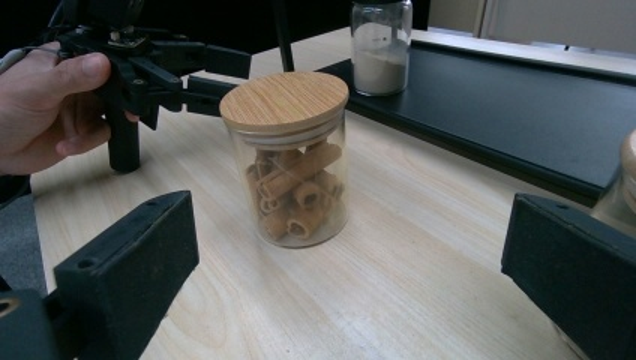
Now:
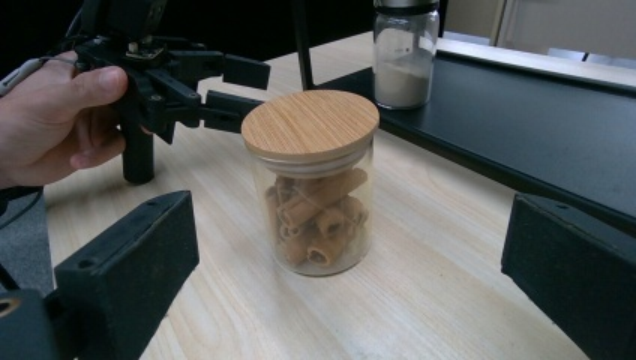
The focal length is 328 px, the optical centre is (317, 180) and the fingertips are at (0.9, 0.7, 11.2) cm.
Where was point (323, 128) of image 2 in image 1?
[295, 102]
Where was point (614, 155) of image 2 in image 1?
[578, 131]
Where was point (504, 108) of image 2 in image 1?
[479, 92]
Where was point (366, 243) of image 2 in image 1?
[344, 216]
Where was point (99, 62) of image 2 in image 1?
[82, 50]
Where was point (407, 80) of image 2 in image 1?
[384, 67]
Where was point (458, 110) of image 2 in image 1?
[434, 95]
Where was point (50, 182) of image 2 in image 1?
[36, 170]
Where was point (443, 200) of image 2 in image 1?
[417, 176]
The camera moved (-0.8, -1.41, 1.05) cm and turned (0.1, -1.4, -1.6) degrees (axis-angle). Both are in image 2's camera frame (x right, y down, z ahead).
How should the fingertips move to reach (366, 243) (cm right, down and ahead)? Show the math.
In image 1: (344, 216)
Lens distortion: small
Without the rotation = (344, 216) rotated by (-0.1, 1.4, 1.6) degrees = (351, 218)
Disparity in y = 218 - 243 = -25 px
Pixels from centre = 218 - 180 = 38 px
Depth = (focal length · move down - pixels from centre · move ahead) / disparity = (328 · (-1.41) - 38 · 1.05) / (-25) = (-462.48 - 39.9) / (-25) = -502.38 / (-25) = 20.1 cm
Right of the camera = (x - centre x) · depth / focal length = (366 - 317) · 20.1 / 328 = 3.0 cm
Down from the camera = (y - centre y) · depth / focal length = (243 - 180) · 20.1 / 328 = 3.9 cm
Offset = (right, down, depth) - fingertips = (3.0, 3.9, 20.1) - (0.9, 0.7, 11.2) = (2.1, 3.2, 8.9) cm
Between the fingers? no
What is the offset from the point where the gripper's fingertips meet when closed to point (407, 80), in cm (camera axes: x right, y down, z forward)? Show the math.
In image 1: (384, 67)
Lens distortion: small, but the shift is too small to rely on once the turn is undone
Depth ≈ 31.3 cm
Right of the camera ≈ 8.6 cm
Down from the camera ≈ -9.7 cm
Offset = (right, down, depth) - fingertips = (8.6, -9.7, 31.3) - (0.9, 0.7, 11.2) = (7.7, -10.4, 20.1) cm
Between the fingers? no
